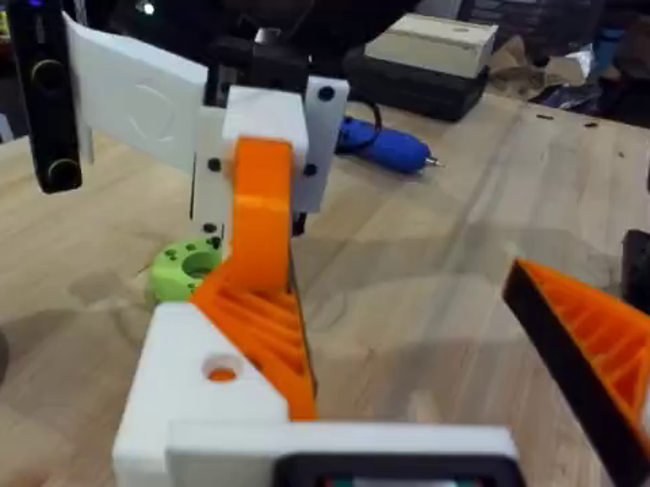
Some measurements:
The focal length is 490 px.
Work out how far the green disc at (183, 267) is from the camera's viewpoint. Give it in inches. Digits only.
16.2
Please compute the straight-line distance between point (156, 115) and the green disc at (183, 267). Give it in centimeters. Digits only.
18.5
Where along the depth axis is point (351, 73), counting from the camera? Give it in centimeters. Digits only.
82.9
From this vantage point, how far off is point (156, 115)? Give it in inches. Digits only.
10.0
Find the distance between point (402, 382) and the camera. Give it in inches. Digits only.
14.4
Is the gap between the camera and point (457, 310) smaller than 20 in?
yep
